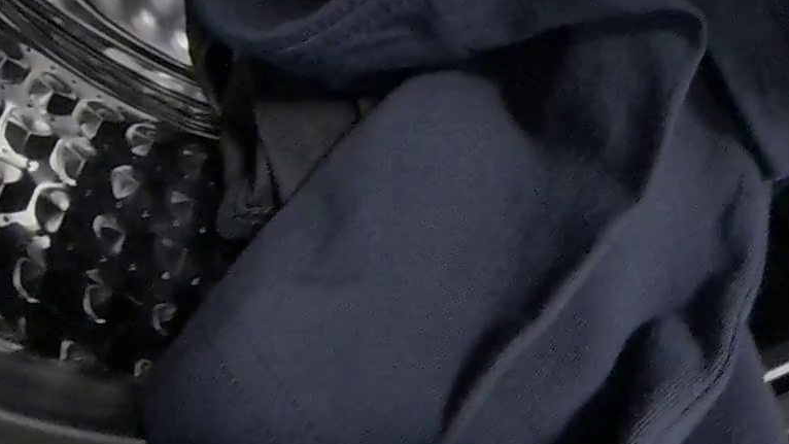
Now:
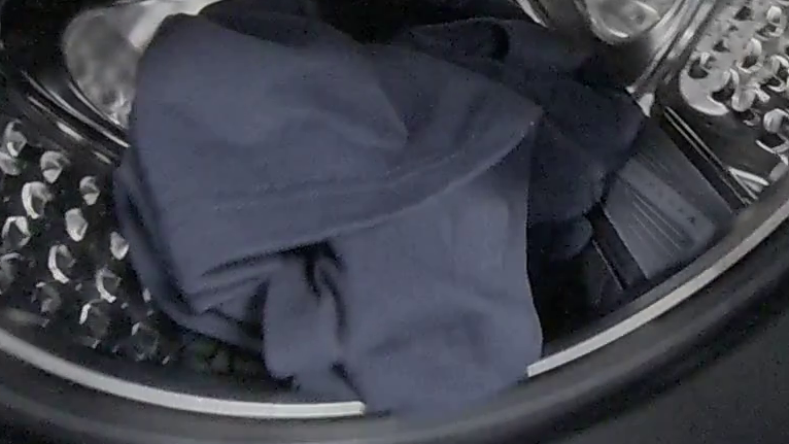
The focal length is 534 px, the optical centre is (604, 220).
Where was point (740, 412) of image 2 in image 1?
out of view
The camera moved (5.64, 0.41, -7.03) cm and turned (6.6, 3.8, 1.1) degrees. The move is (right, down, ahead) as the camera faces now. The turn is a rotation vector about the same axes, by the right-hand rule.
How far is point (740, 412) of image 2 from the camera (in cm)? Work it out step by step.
Match in image 1: out of view, so can't triangulate
Depth by eye ≈ 18.1 cm
